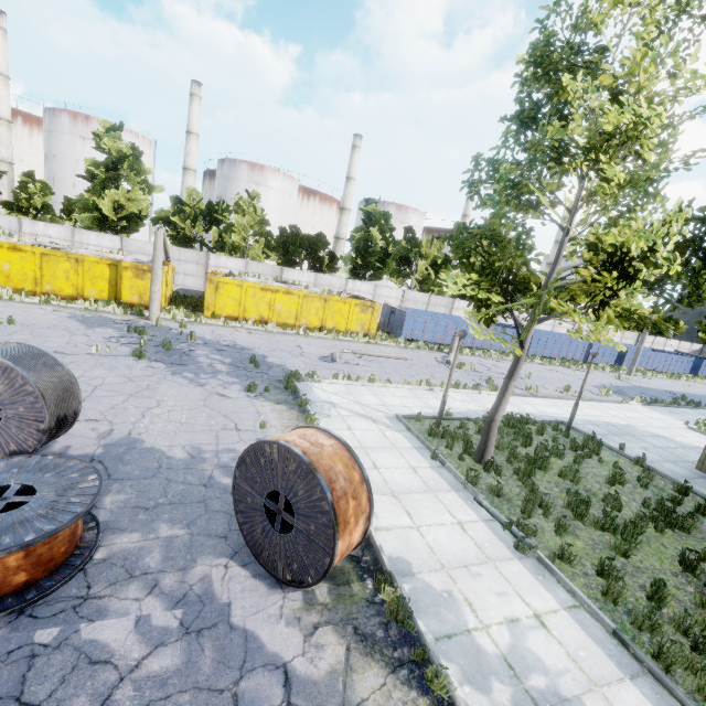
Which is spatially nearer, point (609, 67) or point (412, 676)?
point (412, 676)

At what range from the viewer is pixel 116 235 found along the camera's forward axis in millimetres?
25328

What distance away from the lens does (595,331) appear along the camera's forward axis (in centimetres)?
849

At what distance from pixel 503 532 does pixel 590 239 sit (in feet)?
23.3

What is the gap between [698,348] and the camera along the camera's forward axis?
51938 mm

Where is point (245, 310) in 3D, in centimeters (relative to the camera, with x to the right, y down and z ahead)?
(-688, -272, 2259)

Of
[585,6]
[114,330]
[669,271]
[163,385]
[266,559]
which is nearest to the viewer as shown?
[266,559]

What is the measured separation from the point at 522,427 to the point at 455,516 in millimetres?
6922

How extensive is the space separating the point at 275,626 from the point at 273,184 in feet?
194

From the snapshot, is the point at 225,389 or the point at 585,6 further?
the point at 225,389

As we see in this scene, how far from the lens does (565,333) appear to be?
127 ft

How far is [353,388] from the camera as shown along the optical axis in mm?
14180

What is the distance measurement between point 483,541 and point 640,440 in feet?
40.4

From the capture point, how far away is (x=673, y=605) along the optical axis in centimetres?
617

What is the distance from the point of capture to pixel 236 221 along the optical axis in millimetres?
28766

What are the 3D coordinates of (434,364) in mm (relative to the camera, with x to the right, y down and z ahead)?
(4928, 704, 21453)

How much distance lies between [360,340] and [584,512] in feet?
55.9

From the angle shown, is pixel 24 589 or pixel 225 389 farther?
pixel 225 389

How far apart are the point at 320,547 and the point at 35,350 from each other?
635cm

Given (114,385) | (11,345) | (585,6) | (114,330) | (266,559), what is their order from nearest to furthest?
1. (266,559)
2. (11,345)
3. (585,6)
4. (114,385)
5. (114,330)

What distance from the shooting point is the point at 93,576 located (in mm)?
4695

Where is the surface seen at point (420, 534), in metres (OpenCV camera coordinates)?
(1.29, 3.44, 6.69)

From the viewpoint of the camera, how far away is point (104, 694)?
355 centimetres
